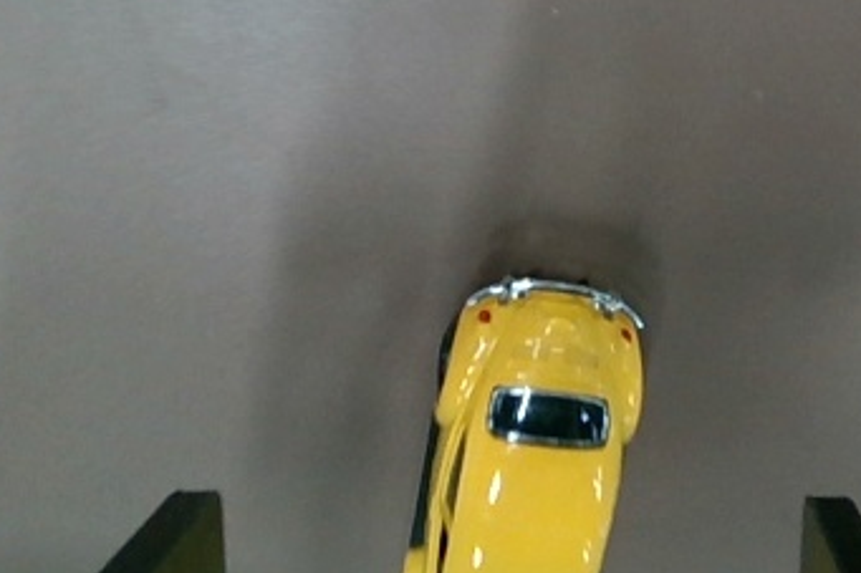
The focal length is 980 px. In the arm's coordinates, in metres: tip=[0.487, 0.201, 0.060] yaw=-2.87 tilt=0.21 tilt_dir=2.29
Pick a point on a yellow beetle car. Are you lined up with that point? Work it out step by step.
Yellow beetle car: at (521, 503)
Where the gripper would land: (512, 425)
Error right in the picture ≈ 0.001 m
Error up in the picture ≈ -0.016 m
Picture right, in the arm's axes = (cos(yaw), sin(yaw)) = (cos(-2.87), sin(-2.87)) = (-0.963, -0.268)
Picture up, in the arm's axes = (-sin(yaw), cos(yaw)) = (0.268, -0.963)
Move = error right × picture right + error up × picture up = 0.001 × (-0.963, -0.268) + (-0.016) × (0.268, -0.963) = (-0.005, 0.015) m
Target = tip + move = (0.487, 0.201) + (-0.005, 0.015) = (0.482, 0.216) m
Length of the move = √((-0.005)² + 0.015²) = 0.016 m
Lined up (within 0.02 m)? 0.016 < 0.02, so yes
